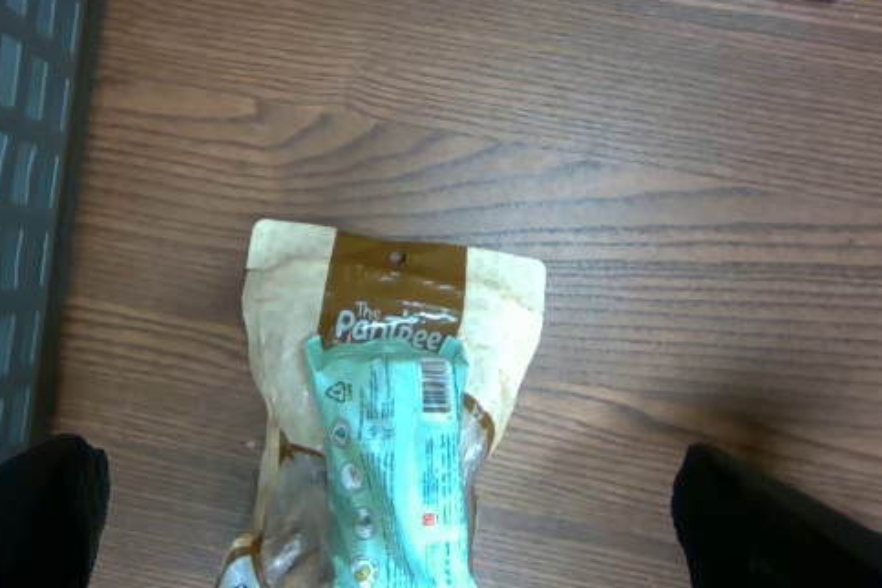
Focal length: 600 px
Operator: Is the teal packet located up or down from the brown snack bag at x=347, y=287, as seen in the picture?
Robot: down
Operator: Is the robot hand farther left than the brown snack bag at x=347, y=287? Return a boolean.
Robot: false
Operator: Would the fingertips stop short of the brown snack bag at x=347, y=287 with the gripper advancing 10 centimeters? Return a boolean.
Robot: true
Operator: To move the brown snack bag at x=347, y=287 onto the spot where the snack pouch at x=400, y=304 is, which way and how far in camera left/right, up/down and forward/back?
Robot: right: 2.6 centimeters / down: 0.8 centimeters / back: 0.2 centimeters
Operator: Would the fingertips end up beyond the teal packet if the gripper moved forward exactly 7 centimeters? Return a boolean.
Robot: false
